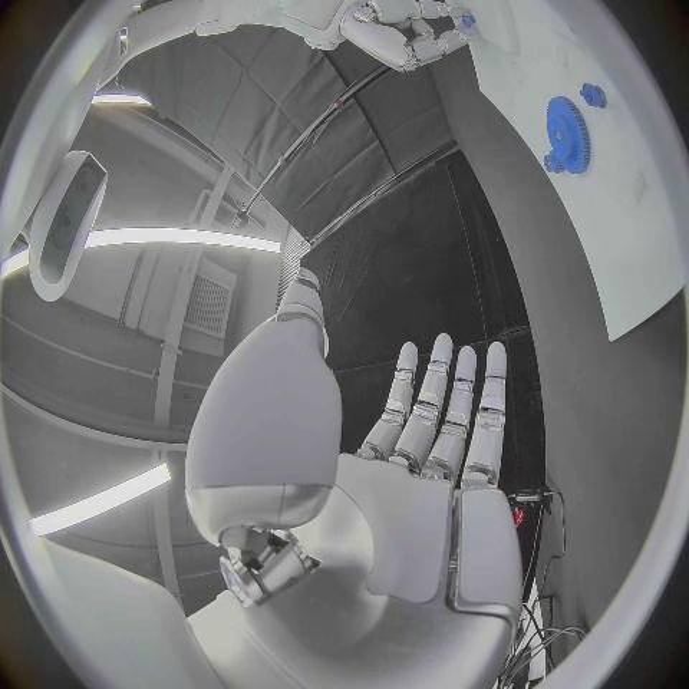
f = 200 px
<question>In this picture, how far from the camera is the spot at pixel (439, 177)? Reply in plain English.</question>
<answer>I'd say 81.1 centimetres.</answer>
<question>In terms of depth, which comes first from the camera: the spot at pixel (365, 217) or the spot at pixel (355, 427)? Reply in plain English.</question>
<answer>Pretty sure it's the spot at pixel (355, 427).</answer>
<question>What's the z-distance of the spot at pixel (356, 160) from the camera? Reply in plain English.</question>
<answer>The camera is 100.8 centimetres from the spot at pixel (356, 160).</answer>
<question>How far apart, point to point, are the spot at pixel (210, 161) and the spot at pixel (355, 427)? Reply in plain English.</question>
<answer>They're about 344.7 centimetres apart.</answer>
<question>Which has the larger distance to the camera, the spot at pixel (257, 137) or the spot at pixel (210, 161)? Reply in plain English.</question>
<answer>The spot at pixel (210, 161) is more distant.</answer>
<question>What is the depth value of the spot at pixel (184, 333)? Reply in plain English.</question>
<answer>167.8 centimetres from the camera.</answer>
